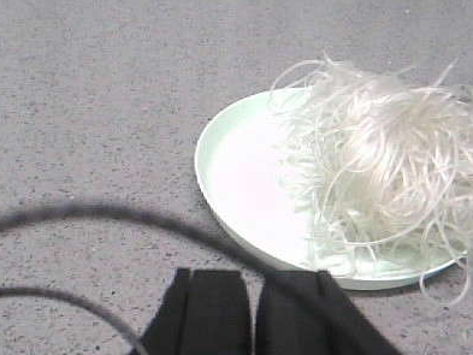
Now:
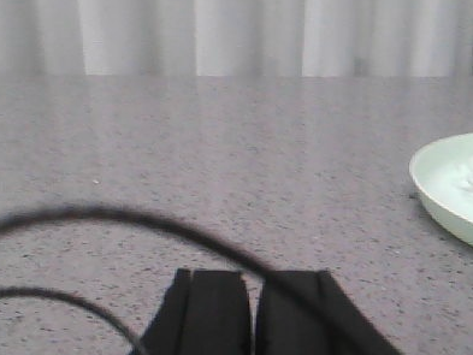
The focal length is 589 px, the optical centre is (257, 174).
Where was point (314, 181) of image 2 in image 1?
[97, 156]
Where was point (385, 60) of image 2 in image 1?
out of view
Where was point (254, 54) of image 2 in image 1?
out of view
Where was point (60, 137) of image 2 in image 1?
out of view
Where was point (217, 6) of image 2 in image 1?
out of view
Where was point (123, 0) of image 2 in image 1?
out of view
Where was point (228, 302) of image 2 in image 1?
on the gripper
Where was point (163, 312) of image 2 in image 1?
on the gripper
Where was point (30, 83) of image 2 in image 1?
out of view
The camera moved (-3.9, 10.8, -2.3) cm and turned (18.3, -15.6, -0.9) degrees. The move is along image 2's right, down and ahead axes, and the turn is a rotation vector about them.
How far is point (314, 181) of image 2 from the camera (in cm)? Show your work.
Match in image 1: (97, 156)
Lens distortion: small
Without the rotation = (97, 156) rotated by (-18.3, 15.6, 0.9) degrees = (258, 346)
Disparity in y = 346 - 181 = 165 px
Pixels from centre = 346 - 174 = 172 px
Depth = (focal length * move down - pixels from centre * move ahead) / disparity = (589 * 10.8 - 172 * (-2.3)) / 165 = (6361.2 - (-395.6)) / 165 = 6756.8 / 165 = 41.0 cm
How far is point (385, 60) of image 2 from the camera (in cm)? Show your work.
Match in image 1: out of view, so can't triangulate
Estimated depth ≈ 72.3 cm
